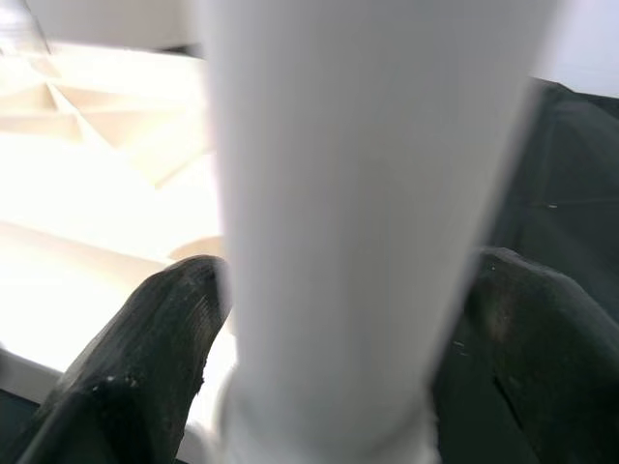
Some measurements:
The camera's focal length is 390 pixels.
[request] Please report the distance between the lens and the point at (191, 274). In inches, please.
[reply] 2.9 in
[request] Estimate, in the real 3D scene, the distance from the point at (191, 274) to the point at (179, 294). In inches, please.
[reply] 0.2 in
[request] Less than 2 in from the camera: is that where the point at (560, 366) is? Yes or no?
[reply] no
[request] How far does the camera sit from the point at (583, 327), in inches?
[reply] 2.4 in
[request] Give the 3D distance separating the point at (526, 396) and the point at (560, 366). In inches, please.
[reply] 0.4 in
[request] depth of the point at (179, 294)
In inches, please.
[reply] 2.8 in
